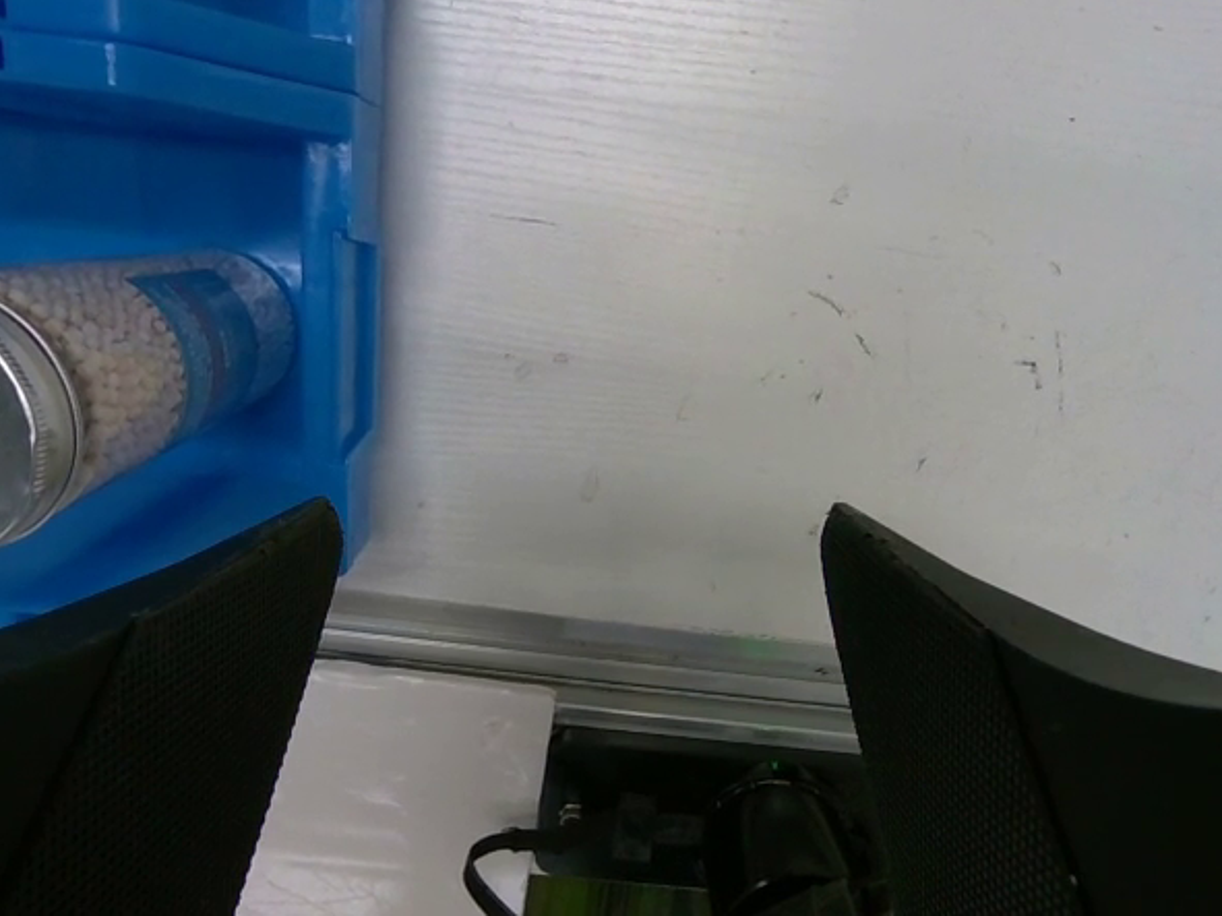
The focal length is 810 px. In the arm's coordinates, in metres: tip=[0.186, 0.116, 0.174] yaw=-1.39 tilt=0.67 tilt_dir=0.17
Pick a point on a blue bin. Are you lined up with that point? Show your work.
Blue bin: at (112, 139)
Going straight down, the gripper lands at: (594, 380)
Offset right in the image ~ -0.171 m
Offset up in the image ~ 0.086 m
Image right, in the arm's axes = (cos(yaw), sin(yaw)) = (cos(-1.39), sin(-1.39)) = (0.180, -0.984)
Image up, in the arm's axes = (-sin(yaw), cos(yaw)) = (0.984, 0.180)
Move = offset right * image right + offset up * image up = -0.171 * (0.180, -0.984) + 0.086 * (0.984, 0.180) = (0.054, 0.184) m
New position = tip + move = (0.186, 0.116) + (0.054, 0.184) = (0.240, 0.300) m
Length of the move = sqrt(0.054**2 + 0.184**2) = 0.192 m
Lined up (within 0.02 m)? 0.192 >= 0.02, so no
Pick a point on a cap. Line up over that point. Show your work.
Cap: at (17, 435)
Going straight down, the gripper lands at: (594, 380)
Offset right in the image ~ -0.111 m
Offset up in the image ~ 0.012 m (measured parallel to the ground, though from here the point appears below the landing spot)
Image right, in the arm's axes = (cos(yaw), sin(yaw)) = (cos(-1.39), sin(-1.39)) = (0.180, -0.984)
Image up, in the arm's axes = (-sin(yaw), cos(yaw)) = (0.984, 0.180)
Move = offset right * image right + offset up * image up = -0.111 * (0.180, -0.984) + 0.012 * (0.984, 0.180) = (-0.008, 0.111) m
New position = tip + move = (0.186, 0.116) + (-0.008, 0.111) = (0.178, 0.227) m
Length of the move = sqrt((-0.008)**2 + 0.111**2) = 0.111 m
Lined up to begin with (within 0.02 m)? 0.111 >= 0.02, so no
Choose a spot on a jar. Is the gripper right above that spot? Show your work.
Jar: at (89, 362)
Going straight down, the gripper lands at: (594, 380)
Offset right in the image ~ -0.108 m
Offset up in the image ~ 0.024 m
Image right, in the arm's axes = (cos(yaw), sin(yaw)) = (cos(-1.39), sin(-1.39)) = (0.180, -0.984)
Image up, in the arm's axes = (-sin(yaw), cos(yaw)) = (0.984, 0.180)
Move = offset right * image right + offset up * image up = -0.108 * (0.180, -0.984) + 0.024 * (0.984, 0.180) = (0.004, 0.111) m
New position = tip + move = (0.186, 0.116) + (0.004, 0.111) = (0.190, 0.227) m
Length of the move = sqrt(0.004**2 + 0.111**2) = 0.111 m
Lined up (within 0.02 m)? 0.111 >= 0.02, so no
